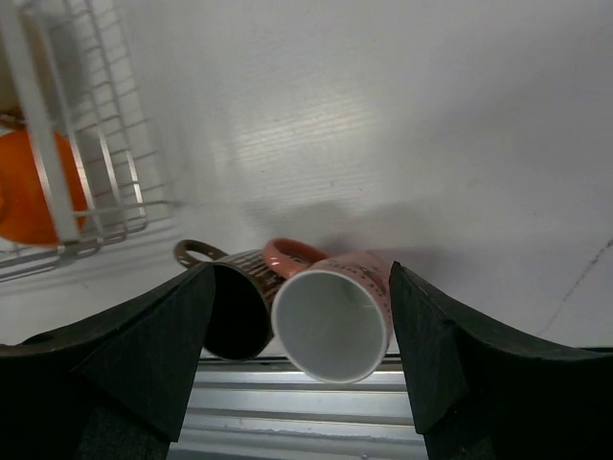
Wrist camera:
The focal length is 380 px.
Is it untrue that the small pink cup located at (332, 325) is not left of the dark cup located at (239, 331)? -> No
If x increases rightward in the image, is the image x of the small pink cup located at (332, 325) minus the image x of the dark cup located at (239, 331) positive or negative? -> Positive
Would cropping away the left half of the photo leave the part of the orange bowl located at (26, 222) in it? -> No
